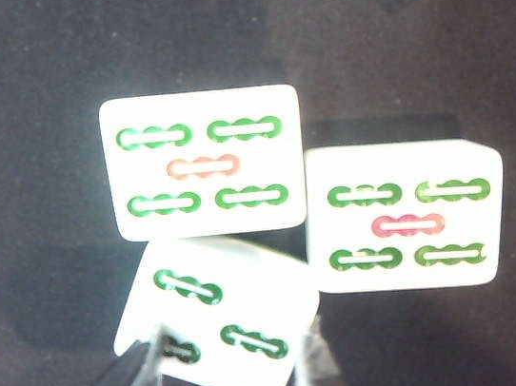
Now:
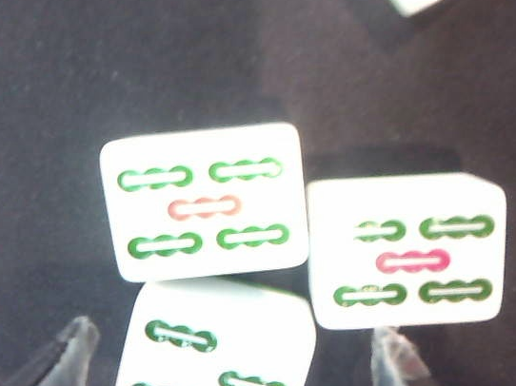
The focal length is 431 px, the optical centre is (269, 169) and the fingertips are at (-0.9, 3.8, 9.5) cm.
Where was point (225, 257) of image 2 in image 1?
[223, 216]
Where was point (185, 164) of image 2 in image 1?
[183, 122]
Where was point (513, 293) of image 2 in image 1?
[511, 258]
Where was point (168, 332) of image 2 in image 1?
[176, 281]
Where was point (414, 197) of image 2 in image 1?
[411, 160]
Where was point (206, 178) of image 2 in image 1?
[204, 137]
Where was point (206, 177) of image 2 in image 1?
[204, 136]
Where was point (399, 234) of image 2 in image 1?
[395, 197]
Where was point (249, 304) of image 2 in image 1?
[249, 262]
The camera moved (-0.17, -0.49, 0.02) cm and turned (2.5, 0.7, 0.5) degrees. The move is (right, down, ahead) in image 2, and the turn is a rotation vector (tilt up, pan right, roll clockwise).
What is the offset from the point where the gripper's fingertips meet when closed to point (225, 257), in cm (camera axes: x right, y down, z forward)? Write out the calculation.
Match in image 1: (223, 216)
Lens distortion: small
Without the rotation = (223, 216) rotated by (-2.5, -0.7, -0.5) degrees = (218, 236)
Disparity in y = 236 − 257 = -21 px
Pixels from centre = 236 − 169 = 67 px
Depth = (focal length × move down − pixels from centre × move ahead) / disparity = (431 × (-0.49) − 67 × 0.02) / (-21) = (-211.19 − 1.34) / (-21) = -212.53 / (-21) = 10.1 cm
Right of the camera = (x − centre x) × depth / focal length = (225 − 269) × 10.1 / 431 = -1.0 cm
Down from the camera = (y − centre y) × depth / focal length = (257 − 169) × 10.1 / 431 = 2.1 cm
Offset = (right, down, depth) − fingertips = (-1.0, 2.1, 10.1) − (-0.9, 3.8, 9.5) = (-0.1, -1.7, 0.6) cm
Between the fingers? maybe
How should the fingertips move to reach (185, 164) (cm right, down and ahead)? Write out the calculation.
Match in image 1: (183, 122)
Lens distortion: small
Without the rotation = (183, 122) rotated by (-2.5, -0.7, -0.5) degrees = (178, 142)
Disparity in y = 142 − 164 = -22 px
Pixels from centre = 142 − 169 = -27 px
Depth = (focal length × move down − pixels from centre × move ahead) / disparity = (431 × (-0.49) − (-27) × 0.02) / (-22) = (-211.19 − (-0.54)) / (-22) = -210.65 / (-22) = 9.6 cm
Right of the camera = (x − centre x) × depth / focal length = (185 − 269) × 9.6 / 431 = -1.9 cm
Down from the camera = (y − centre y) × depth / focal length = (164 − 169) × 9.6 / 431 = -0.1 cm
Offset = (right, down, depth) − fingertips = (-1.9, -0.1, 9.6) − (-0.9, 3.8, 9.5) = (-1.0, -3.9, 0.1) cm
Between the fingers? no
